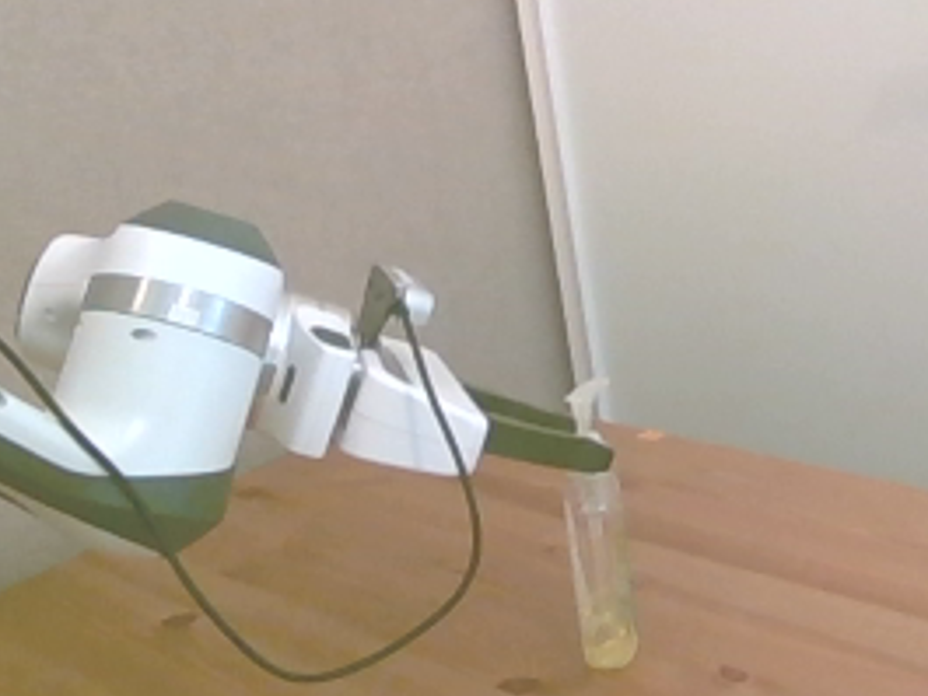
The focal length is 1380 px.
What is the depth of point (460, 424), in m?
0.769
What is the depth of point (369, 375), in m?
0.764
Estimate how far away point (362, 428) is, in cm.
76.2
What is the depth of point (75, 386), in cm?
68.4
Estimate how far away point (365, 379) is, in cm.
76.5
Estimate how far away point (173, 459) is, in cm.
67.7
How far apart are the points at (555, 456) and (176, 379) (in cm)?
25.4
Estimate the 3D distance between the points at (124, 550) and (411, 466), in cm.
15.5
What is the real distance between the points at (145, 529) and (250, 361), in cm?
9.7
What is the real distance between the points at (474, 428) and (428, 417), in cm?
2.7
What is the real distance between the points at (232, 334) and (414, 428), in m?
0.117
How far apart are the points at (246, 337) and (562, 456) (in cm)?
22.8
